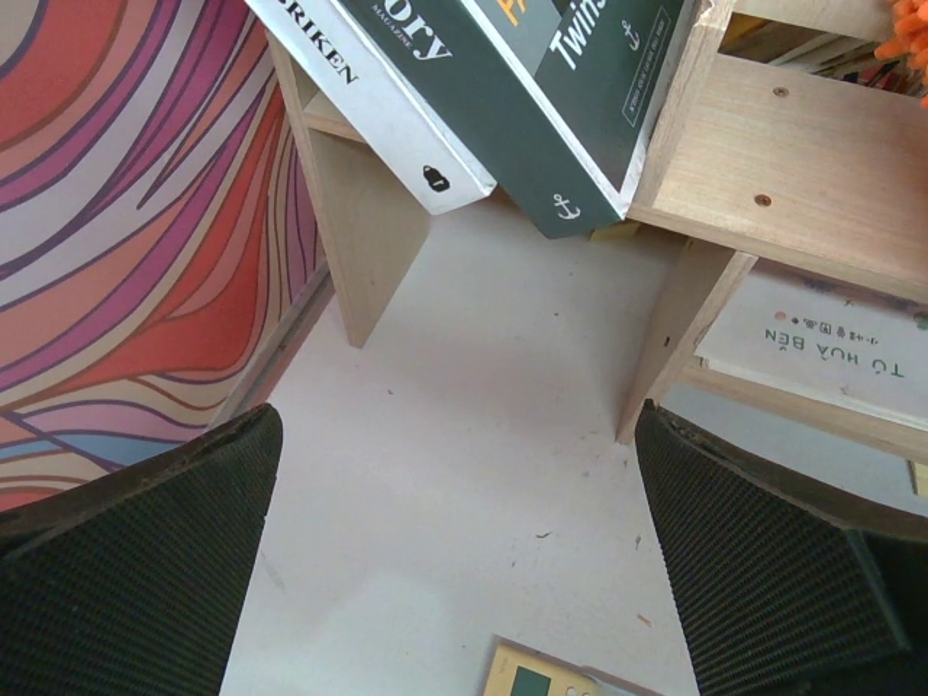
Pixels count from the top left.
1. Tell me how far the end effector's fingertips are from the book at pixel column 316, row 32. (in inches) Tell me briefly.
Something like 6 inches.
